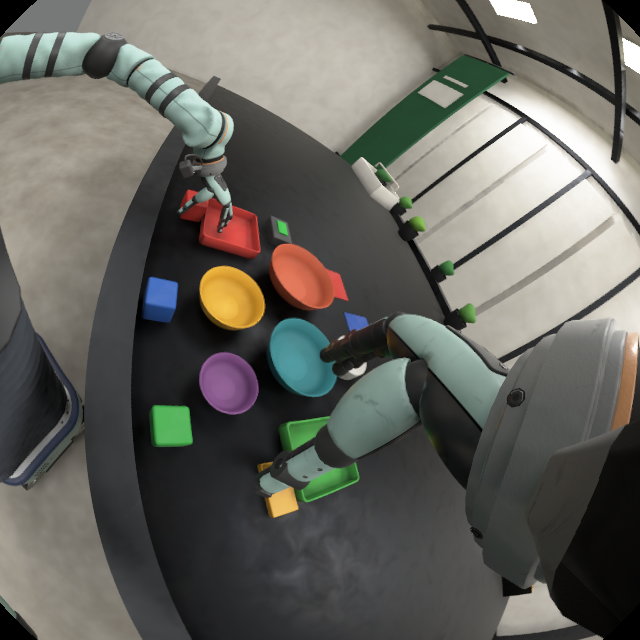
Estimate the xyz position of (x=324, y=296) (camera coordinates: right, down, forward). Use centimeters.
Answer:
(1.1, -5.8, 63.1)

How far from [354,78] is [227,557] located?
632.4 centimetres

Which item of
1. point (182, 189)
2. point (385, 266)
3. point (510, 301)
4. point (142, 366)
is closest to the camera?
point (142, 366)

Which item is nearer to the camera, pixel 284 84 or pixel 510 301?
pixel 510 301

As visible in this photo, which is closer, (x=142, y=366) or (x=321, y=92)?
(x=142, y=366)

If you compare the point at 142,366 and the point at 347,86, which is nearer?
the point at 142,366

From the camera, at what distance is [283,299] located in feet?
1.89

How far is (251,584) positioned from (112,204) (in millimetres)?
1826

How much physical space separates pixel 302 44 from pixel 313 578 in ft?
19.97

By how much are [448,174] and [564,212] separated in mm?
1837

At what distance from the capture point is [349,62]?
3.25m

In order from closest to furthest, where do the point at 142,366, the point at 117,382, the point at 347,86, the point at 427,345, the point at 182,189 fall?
1. the point at 427,345
2. the point at 117,382
3. the point at 142,366
4. the point at 182,189
5. the point at 347,86

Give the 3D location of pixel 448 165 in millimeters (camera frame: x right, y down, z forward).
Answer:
(1996, -2400, 3151)

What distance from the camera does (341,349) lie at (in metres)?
0.16

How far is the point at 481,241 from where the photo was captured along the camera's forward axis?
9.044ft

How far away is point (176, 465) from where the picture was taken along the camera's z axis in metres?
0.27

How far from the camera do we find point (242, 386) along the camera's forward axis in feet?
1.29

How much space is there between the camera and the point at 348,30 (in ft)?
8.43

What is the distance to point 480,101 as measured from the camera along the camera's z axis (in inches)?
103.72

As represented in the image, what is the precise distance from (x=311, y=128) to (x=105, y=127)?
4566 millimetres

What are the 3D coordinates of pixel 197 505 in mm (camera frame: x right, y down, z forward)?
(-166, 251, 257)

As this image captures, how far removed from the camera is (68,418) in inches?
18.48

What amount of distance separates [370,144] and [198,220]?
3.02 metres
